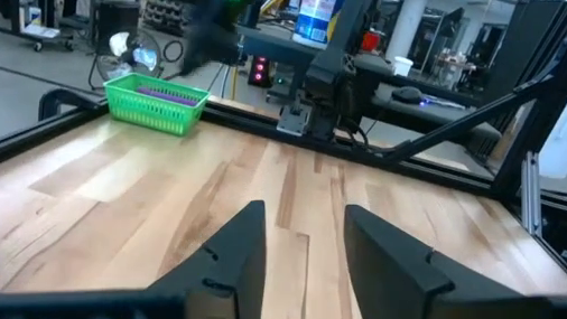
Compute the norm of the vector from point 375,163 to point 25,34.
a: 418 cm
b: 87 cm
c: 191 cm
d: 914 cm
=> a
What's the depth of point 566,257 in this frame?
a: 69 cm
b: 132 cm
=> a
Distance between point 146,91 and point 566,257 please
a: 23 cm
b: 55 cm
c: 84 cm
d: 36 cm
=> c
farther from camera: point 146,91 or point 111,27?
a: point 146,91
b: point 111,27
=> b
